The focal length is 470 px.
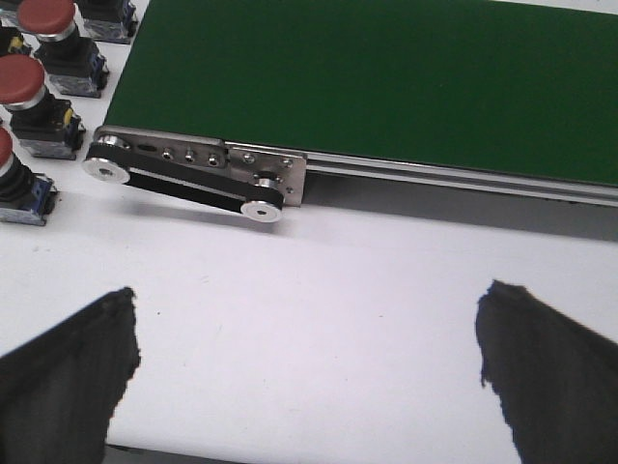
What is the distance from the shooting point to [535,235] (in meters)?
0.347

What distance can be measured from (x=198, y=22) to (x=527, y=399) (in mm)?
318

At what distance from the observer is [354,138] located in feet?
0.963

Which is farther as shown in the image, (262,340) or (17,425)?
(262,340)

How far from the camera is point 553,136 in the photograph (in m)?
0.299

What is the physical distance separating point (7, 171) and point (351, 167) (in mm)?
207

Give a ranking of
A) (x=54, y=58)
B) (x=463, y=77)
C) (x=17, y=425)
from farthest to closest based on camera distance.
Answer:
(x=54, y=58)
(x=463, y=77)
(x=17, y=425)

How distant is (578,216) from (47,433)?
0.372 metres

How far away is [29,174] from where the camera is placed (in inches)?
12.20

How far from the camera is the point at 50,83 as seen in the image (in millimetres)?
389

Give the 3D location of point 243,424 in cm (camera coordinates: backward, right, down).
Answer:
(-28.4, -3.9, 12.8)

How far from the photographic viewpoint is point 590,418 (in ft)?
0.230

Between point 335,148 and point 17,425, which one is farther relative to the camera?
point 335,148

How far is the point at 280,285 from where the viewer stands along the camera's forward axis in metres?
0.323

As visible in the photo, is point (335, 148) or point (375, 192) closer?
point (335, 148)

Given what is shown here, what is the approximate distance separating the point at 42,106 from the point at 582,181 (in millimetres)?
344

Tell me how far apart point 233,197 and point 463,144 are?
0.493 feet

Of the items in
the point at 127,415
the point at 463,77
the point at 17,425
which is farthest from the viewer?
the point at 463,77

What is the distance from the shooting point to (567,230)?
1.143 ft

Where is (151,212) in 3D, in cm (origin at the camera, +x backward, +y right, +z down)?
(-34.3, -11.5, 0.1)

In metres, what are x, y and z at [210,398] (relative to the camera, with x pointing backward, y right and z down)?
(-0.290, -0.061, 0.114)

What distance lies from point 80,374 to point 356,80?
271mm

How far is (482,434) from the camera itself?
0.287m
